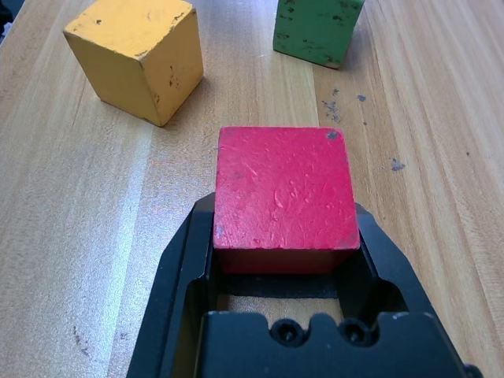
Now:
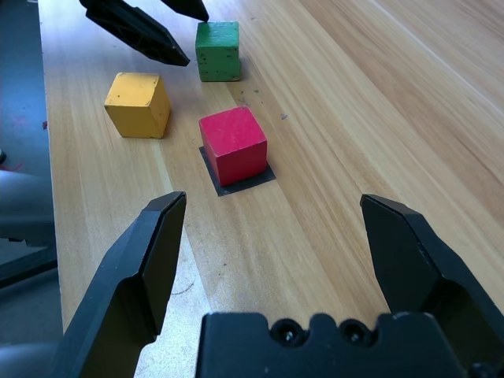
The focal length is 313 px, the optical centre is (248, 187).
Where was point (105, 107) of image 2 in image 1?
[66, 35]
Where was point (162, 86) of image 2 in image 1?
[194, 30]
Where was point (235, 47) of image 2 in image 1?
[356, 4]
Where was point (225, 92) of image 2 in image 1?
[306, 82]
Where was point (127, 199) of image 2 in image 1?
[44, 224]
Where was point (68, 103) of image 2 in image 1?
[53, 15]
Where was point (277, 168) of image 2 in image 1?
hidden
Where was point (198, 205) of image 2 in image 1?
hidden
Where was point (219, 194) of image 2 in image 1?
hidden
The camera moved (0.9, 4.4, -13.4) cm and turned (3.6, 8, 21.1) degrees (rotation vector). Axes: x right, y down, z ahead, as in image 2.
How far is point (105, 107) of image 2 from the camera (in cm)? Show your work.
In image 1: (66, 35)
Lens distortion: small
With the camera's turn undone = (66, 35) rotated by (-3.6, -8, -21.1) degrees = (-37, 133)
Shift in x = -37 - 105 = -142 px
Pixels from centre = -37 - 248 = -285 px
Depth = (focal length * move right - pixels from centre * move ahead) / shift = (313 * 0.9 - (-285) * (-13.4)) / (-142) = (281.7 - 3819) / (-142) = -3537.3 / (-142) = 24.9 cm
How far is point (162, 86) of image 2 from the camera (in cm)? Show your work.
In image 1: (194, 30)
Lens distortion: small
With the camera's turn undone = (194, 30) rotated by (-3.6, -8, -21.1) degrees = (99, 85)
Shift in x = 99 - 162 = -63 px
Pixels from centre = 99 - 248 = -149 px
Depth = (focal length * move right - pixels from centre * move ahead) / shift = (313 * 0.9 - (-149) * (-13.4)) / (-63) = (281.7 - 1996.6) / (-63) = -1714.9 / (-63) = 27.2 cm
